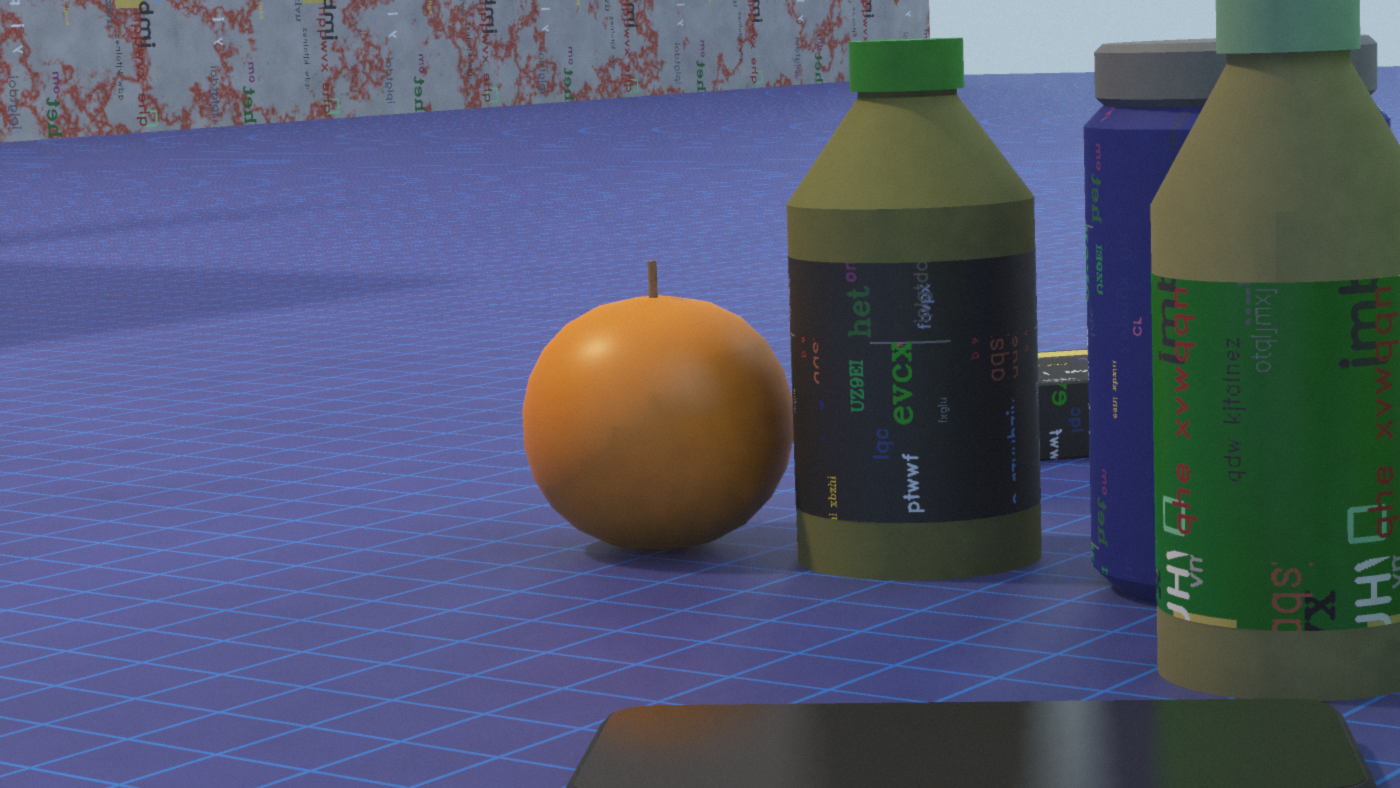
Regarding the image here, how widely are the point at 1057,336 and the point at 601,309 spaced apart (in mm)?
518

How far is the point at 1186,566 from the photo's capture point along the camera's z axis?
614 millimetres

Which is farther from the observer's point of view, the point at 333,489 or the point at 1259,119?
the point at 333,489

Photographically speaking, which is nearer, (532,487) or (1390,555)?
(1390,555)

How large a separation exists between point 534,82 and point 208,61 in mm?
782

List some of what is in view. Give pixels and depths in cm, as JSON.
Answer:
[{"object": "bottle", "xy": [913, 333], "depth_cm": 73.6}]

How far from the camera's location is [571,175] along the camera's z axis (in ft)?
8.947

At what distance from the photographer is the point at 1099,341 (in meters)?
0.707

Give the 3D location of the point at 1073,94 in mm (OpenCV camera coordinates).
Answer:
(586, -470, 4543)

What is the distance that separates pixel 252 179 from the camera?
2866 millimetres

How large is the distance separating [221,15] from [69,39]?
12.19 inches

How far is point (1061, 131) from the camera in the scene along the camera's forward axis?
3.273 meters

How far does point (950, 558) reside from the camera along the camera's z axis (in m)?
0.745

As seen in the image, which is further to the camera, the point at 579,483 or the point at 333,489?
the point at 333,489

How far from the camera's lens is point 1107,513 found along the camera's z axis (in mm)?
710

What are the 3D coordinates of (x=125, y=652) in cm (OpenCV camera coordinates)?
(-13.7, 6.2, 69.3)

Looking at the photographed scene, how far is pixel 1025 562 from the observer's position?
2.486 ft

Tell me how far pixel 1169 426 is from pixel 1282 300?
0.040 metres
